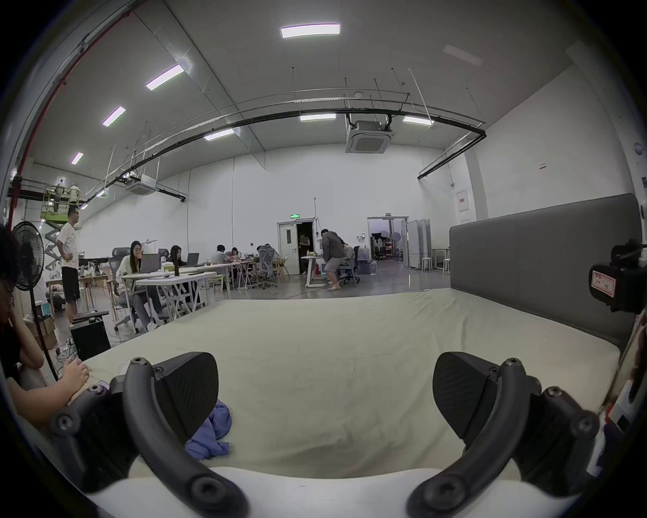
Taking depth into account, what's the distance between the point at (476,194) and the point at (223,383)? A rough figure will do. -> Around 8.8 m.
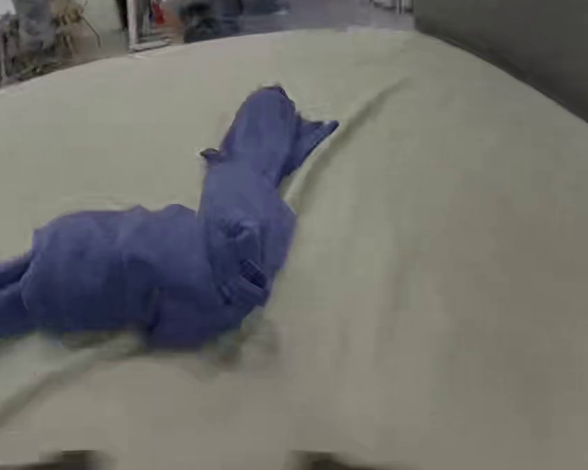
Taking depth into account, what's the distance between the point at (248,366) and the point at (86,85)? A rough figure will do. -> Around 1.0 m.
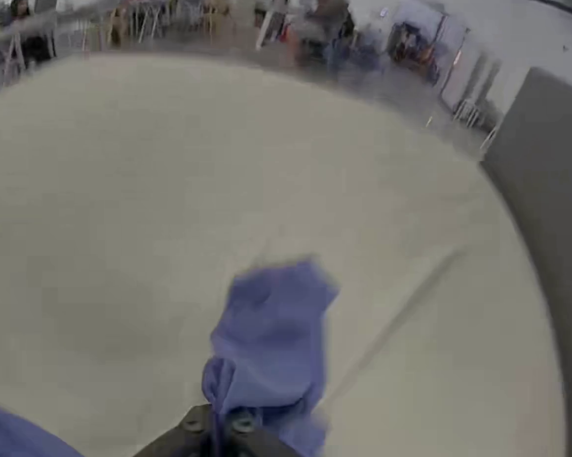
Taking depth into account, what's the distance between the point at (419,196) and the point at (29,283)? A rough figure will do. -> Around 0.7 m.
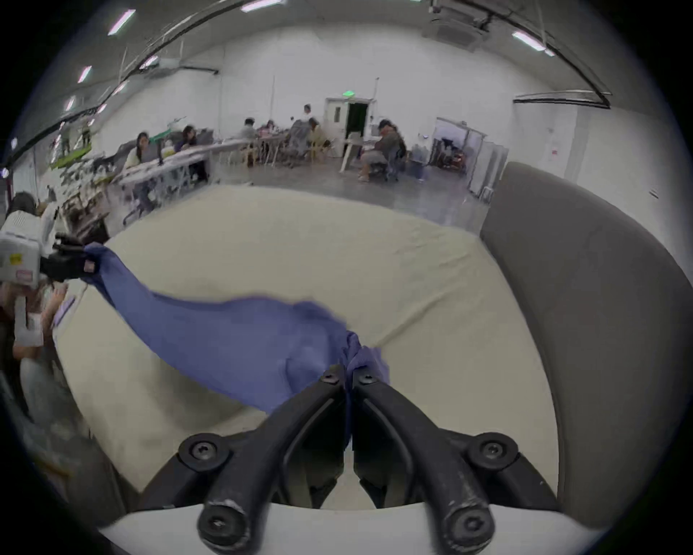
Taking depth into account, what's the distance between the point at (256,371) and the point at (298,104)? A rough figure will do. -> Around 7.6 m.
